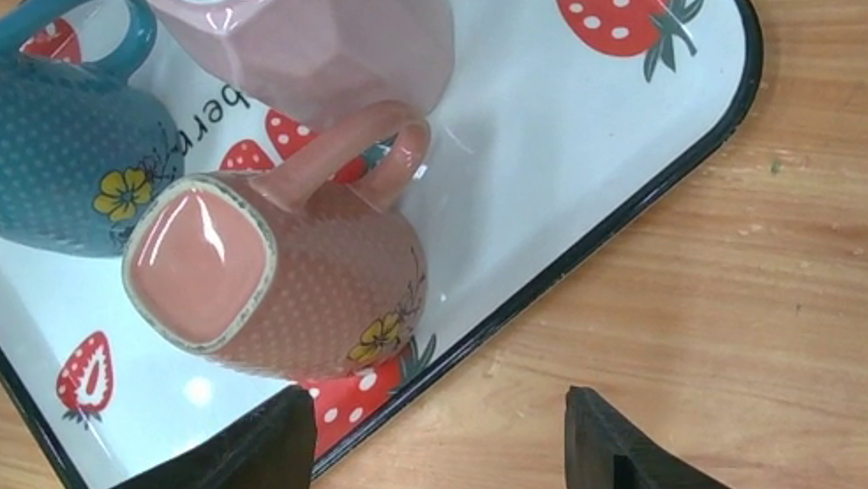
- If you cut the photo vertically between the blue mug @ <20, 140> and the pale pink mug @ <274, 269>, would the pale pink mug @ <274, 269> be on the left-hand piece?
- no
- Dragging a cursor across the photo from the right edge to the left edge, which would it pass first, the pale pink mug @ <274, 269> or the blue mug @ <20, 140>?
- the pale pink mug
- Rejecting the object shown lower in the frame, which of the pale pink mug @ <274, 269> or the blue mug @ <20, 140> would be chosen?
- the blue mug
